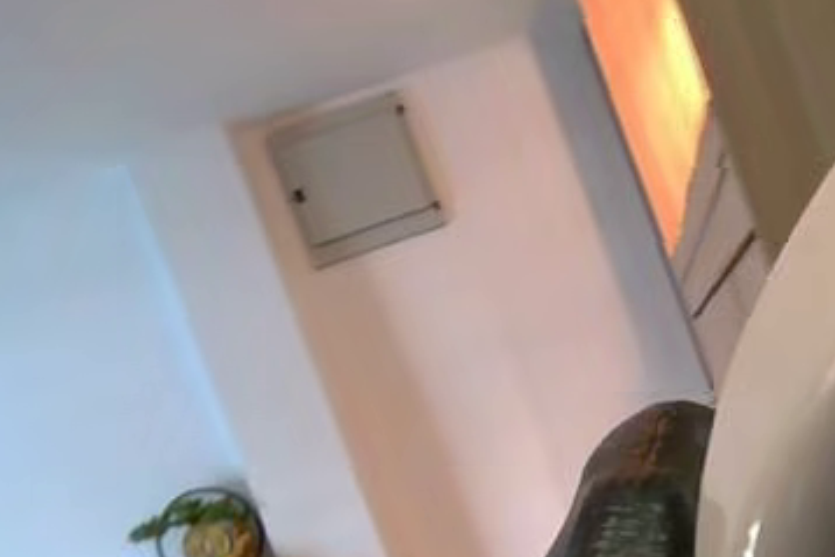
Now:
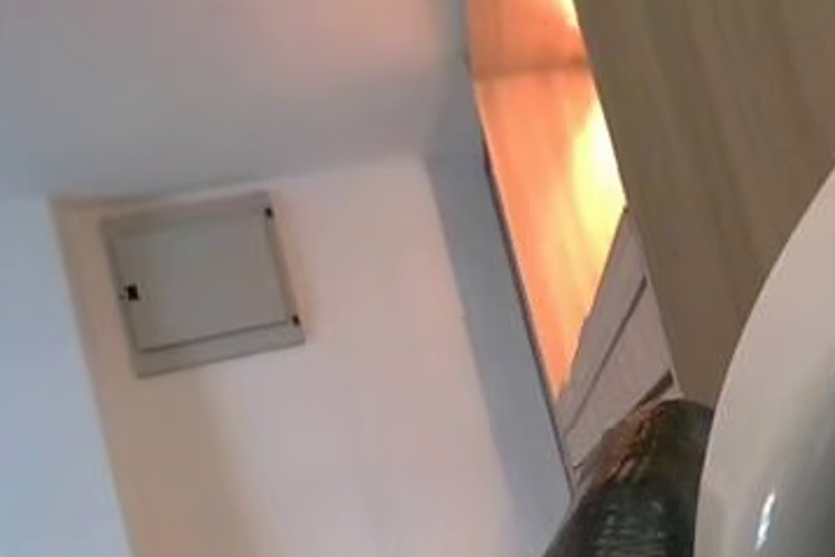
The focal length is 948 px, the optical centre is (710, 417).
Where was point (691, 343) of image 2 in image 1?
[767, 196]
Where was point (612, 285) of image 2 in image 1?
[706, 152]
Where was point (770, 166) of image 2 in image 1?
[820, 43]
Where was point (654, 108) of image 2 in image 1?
[722, 6]
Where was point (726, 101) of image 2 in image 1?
out of view
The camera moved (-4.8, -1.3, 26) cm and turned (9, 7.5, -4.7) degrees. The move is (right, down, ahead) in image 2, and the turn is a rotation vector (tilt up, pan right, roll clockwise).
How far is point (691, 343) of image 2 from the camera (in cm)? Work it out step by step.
Same point in image 1: (767, 196)
Lens distortion: small
Without the rotation = (767, 196) rotated by (-9, -7.5, 4.7) degrees = (654, 349)
Shift in x = 654 − 691 = -37 px
Pixels from centre = 654 − 710 = -56 px
Depth = (focal length × move right − pixels from centre × move ahead) / shift = (948 × (-4.8) − (-56) × 26) / (-37) = (-4550.4 − (-1456)) / (-37) = -3094.4 / (-37) = 83.6 cm
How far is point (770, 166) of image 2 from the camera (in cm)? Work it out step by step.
Same point in image 1: (820, 43)
Lens distortion: small
Without the rotation = (820, 43) rotated by (-9, -7.5, 4.7) degrees = (716, 213)
Shift in x = 716 − 770 = -54 px
Pixels from centre = 716 − 710 = 6 px
Depth = (focal length × move right − pixels from centre × move ahead) / shift = (948 × (-4.8) − 6 × 26) / (-54) = (-4550.4 − 156) / (-54) = -4706.4 / (-54) = 87.2 cm
